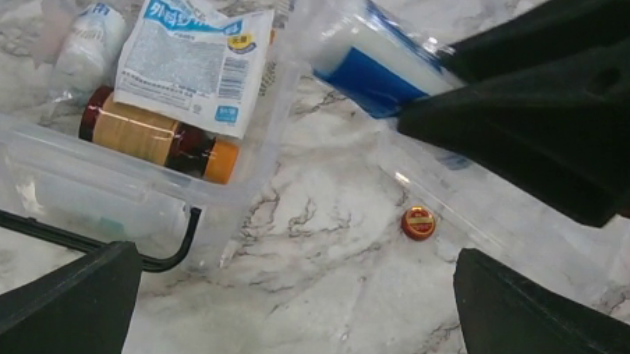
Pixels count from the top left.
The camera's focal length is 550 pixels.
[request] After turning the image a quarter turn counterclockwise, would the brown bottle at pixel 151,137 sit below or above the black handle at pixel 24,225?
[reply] above
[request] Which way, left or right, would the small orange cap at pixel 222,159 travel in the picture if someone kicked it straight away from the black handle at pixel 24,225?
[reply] right
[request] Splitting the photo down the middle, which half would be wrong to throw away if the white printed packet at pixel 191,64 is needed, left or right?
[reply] left
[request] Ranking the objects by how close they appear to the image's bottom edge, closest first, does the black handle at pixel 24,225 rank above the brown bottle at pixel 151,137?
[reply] yes
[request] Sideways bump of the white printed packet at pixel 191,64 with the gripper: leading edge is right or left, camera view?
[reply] left
